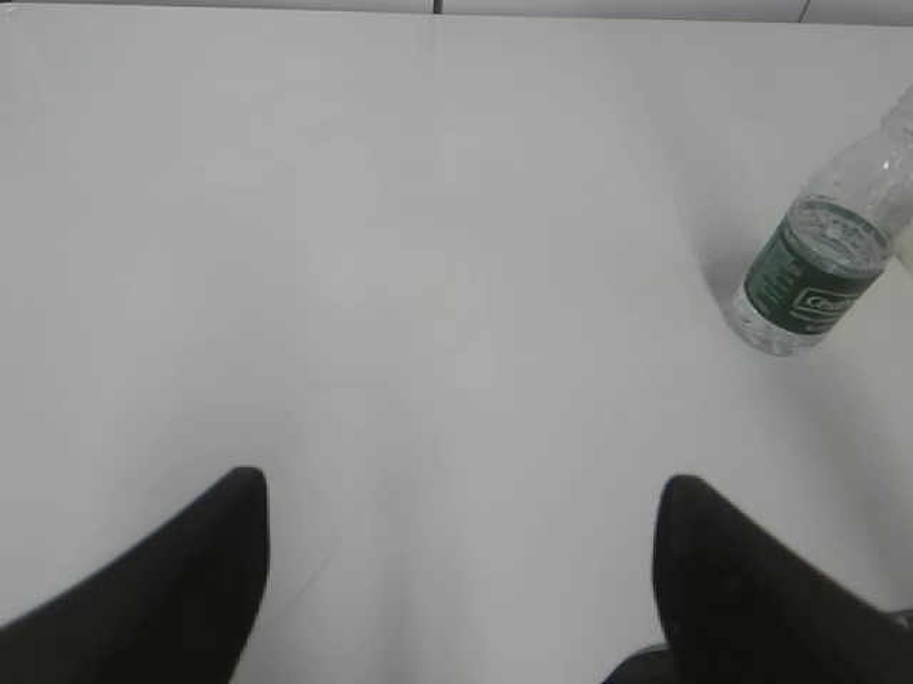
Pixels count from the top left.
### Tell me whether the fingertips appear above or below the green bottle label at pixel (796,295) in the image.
below

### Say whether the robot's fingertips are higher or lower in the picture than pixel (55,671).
higher

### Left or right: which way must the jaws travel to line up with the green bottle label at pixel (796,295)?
right

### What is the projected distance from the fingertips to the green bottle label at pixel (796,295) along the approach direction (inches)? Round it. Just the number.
11

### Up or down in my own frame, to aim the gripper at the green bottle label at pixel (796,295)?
down

